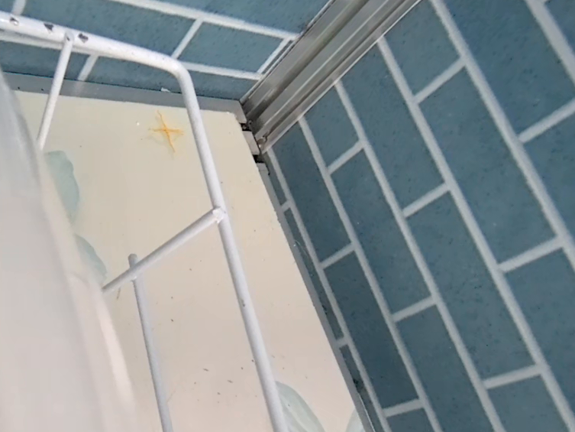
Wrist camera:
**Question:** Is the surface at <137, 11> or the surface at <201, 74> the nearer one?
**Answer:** In the comparison between the surface at <137, 11> and the surface at <201, 74>, the closer to the camera is the surface at <137, 11>.

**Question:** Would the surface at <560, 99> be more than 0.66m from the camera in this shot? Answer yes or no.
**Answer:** No

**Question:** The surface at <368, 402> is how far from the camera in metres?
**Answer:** Looking through the camera, the surface at <368, 402> is about 0.448m away.

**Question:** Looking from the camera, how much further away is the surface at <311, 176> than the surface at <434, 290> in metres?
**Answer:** Relative to the camera, the surface at <311, 176> is deeper than the surface at <434, 290> by 0.068m.

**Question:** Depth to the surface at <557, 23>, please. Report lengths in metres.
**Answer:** The surface at <557, 23> is at a depth of 0.378m.

